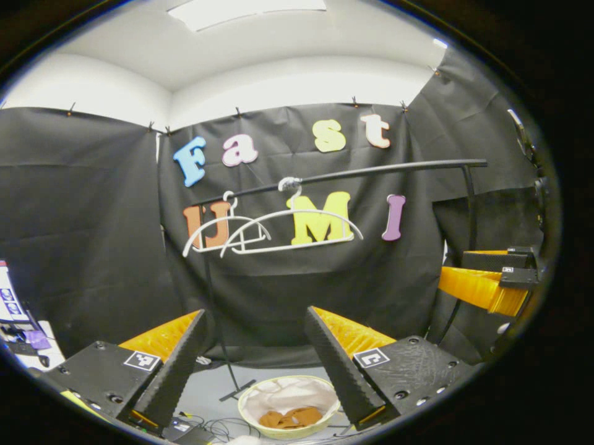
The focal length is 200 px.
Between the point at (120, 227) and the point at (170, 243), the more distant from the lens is the point at (170, 243).
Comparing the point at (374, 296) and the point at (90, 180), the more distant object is the point at (374, 296).
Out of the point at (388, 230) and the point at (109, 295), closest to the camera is the point at (109, 295).
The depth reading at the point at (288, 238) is 1.033 m.
